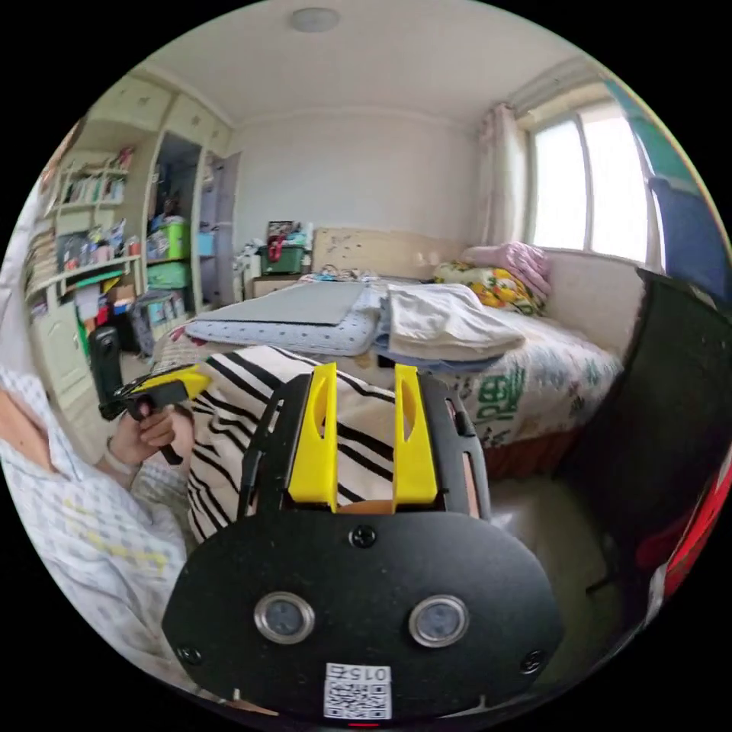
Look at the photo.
Depth to pixel <386, 205>, please. Reply in plain English.
About 2.1 m.

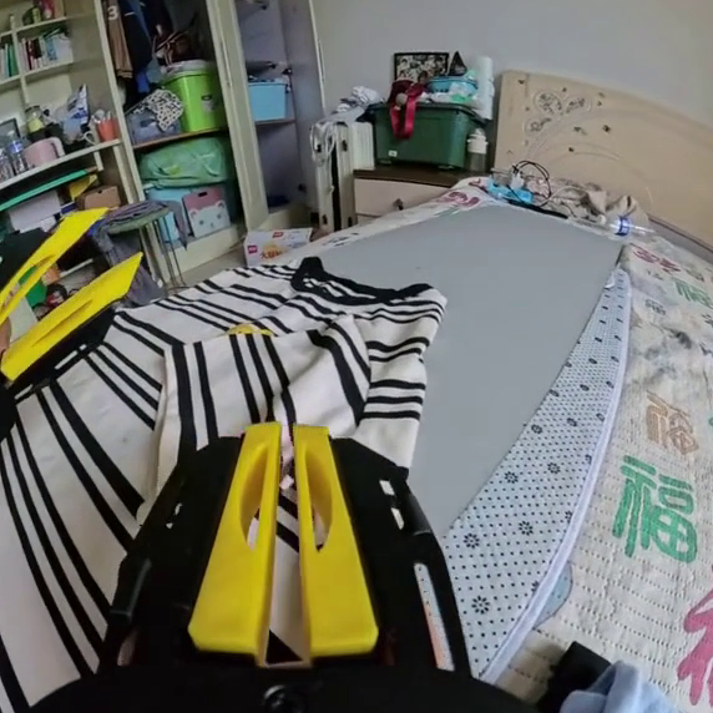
Depth to pixel <202, 378>, please. Reply in plain English.
About 0.3 m.

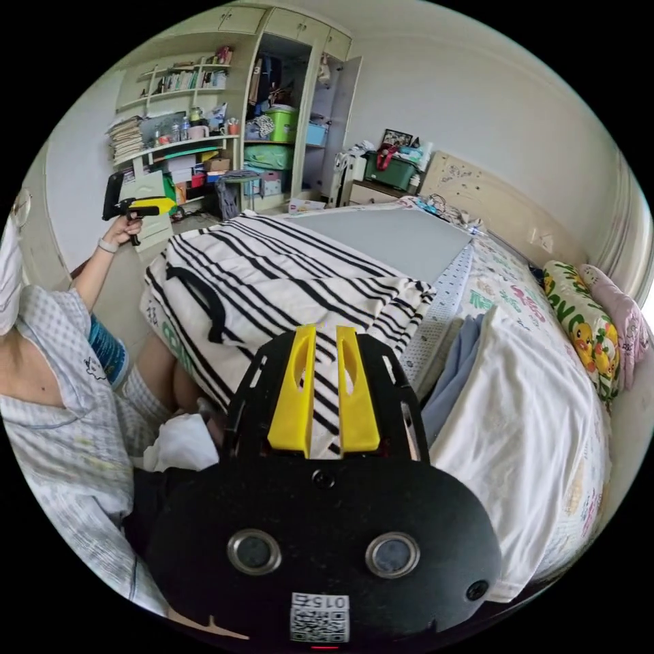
Depth to pixel <336, 250>, please. Reply in plain English.
About 0.4 m.

